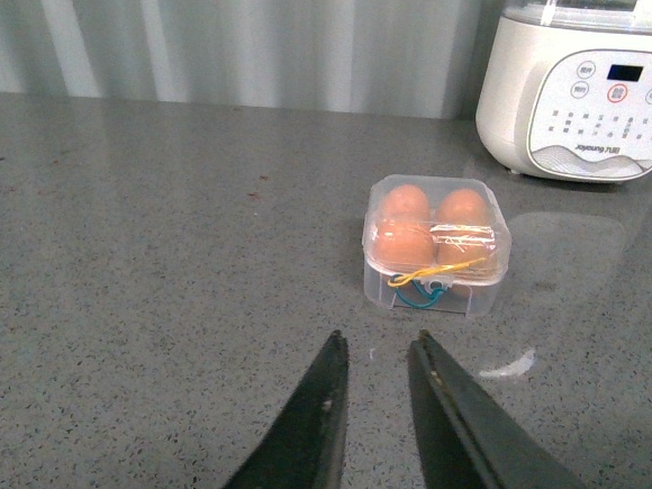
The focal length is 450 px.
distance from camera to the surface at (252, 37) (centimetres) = 72
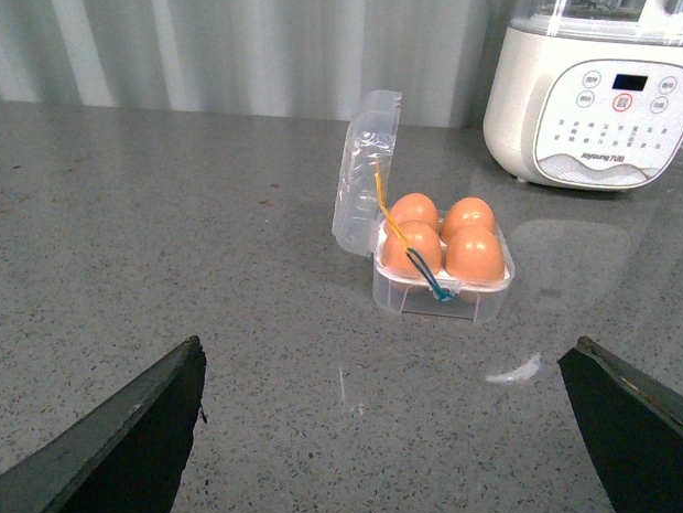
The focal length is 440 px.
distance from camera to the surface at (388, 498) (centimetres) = 21
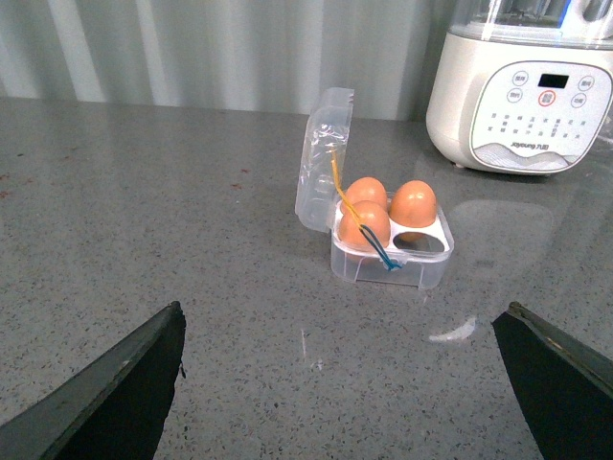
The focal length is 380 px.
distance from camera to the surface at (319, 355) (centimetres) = 26
